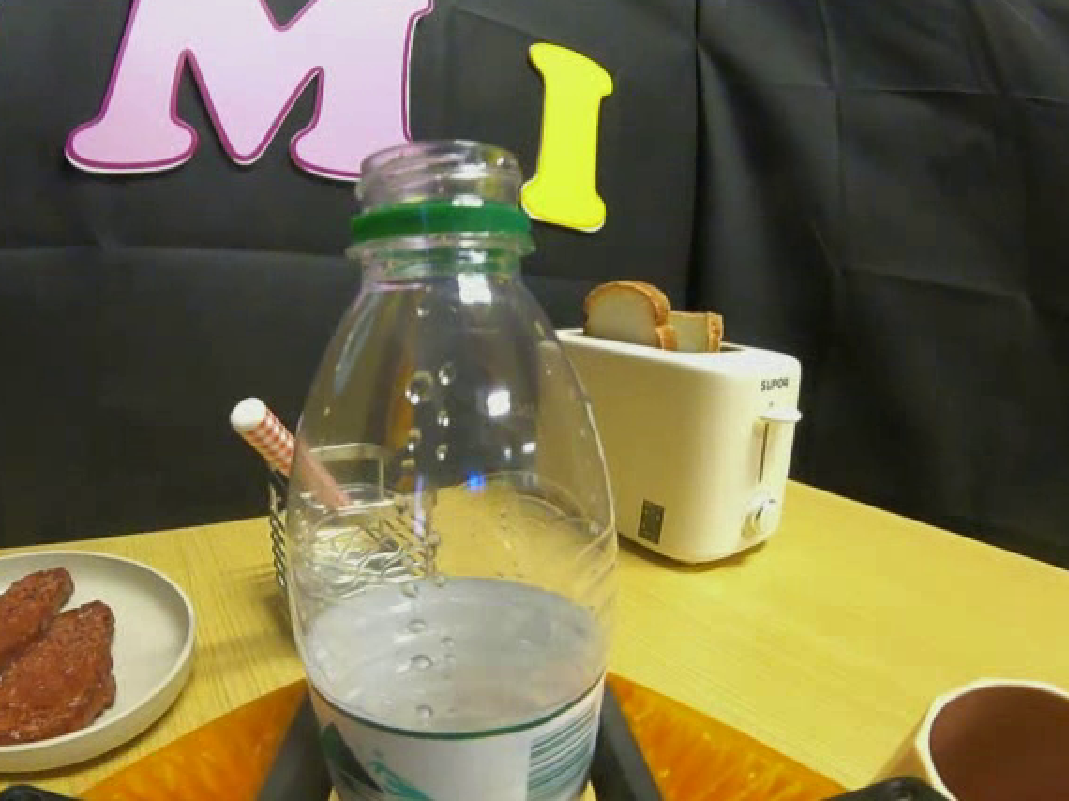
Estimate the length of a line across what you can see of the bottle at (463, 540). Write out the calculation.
Real span ~ 5.5 cm
Edges: (287, 551), (613, 532)
Apparent span = sqrt((613 - 287)**2 + (551 - 532)**2) = 327 px
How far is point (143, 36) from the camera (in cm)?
36.3
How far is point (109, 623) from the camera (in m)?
0.276
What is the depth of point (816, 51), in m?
0.779
